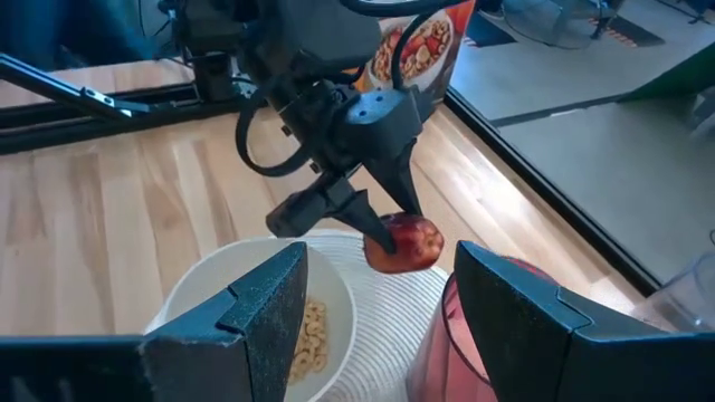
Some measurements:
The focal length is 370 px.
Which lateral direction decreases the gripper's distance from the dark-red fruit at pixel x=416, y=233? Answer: Right
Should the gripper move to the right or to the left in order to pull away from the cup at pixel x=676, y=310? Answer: Left
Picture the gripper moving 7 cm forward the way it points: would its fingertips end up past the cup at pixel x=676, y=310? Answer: Nope
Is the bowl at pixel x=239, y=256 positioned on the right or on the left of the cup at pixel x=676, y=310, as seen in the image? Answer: Left
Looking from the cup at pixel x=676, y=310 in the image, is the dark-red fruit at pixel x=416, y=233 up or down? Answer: Up
